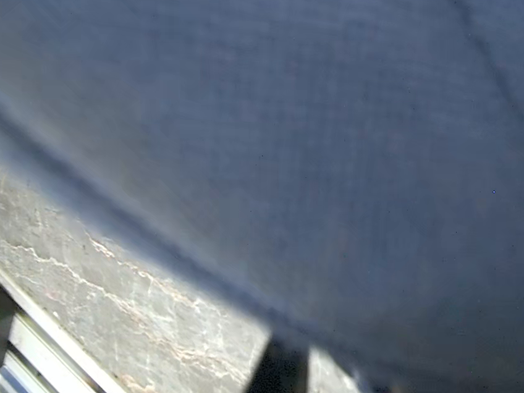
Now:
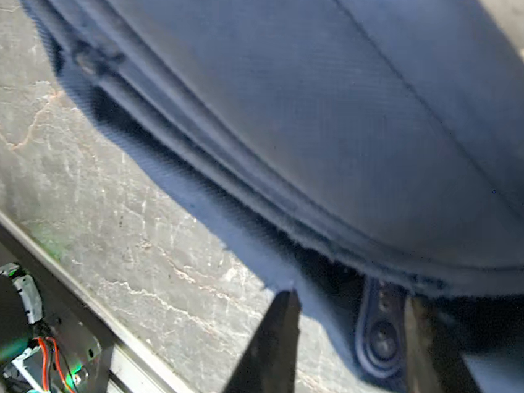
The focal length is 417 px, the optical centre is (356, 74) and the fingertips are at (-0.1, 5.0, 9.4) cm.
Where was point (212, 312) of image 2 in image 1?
[131, 291]
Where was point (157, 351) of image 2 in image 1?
[65, 326]
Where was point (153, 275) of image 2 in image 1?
[65, 244]
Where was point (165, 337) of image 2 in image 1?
[75, 312]
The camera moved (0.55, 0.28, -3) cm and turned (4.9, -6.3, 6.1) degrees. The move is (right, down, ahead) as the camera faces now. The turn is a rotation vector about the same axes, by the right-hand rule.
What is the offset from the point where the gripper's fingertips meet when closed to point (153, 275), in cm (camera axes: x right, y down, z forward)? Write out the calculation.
In image 1: (65, 244)
Lens distortion: small, but non-square pixels can throw off triangulation
Depth ≈ 27.3 cm
Right of the camera ≈ -13.2 cm
Down from the camera ≈ 12.4 cm
Offset = (right, down, depth) − fingertips = (-13.2, 12.4, 27.3) − (-0.1, 5.0, 9.4) = (-13.1, 7.4, 17.9) cm
Between the fingers? no
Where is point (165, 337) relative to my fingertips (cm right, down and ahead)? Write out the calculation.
In image 1: (75, 312)
Lens distortion: small, but non-square pixels can throw off triangulation
Depth ≈ 27.4 cm
Right of the camera ≈ -12.5 cm
Down from the camera ≈ 16.3 cm
Offset = (right, down, depth) − fingertips = (-12.5, 16.3, 27.4) − (-0.1, 5.0, 9.4) = (-12.4, 11.3, 18.0) cm
Between the fingers? no
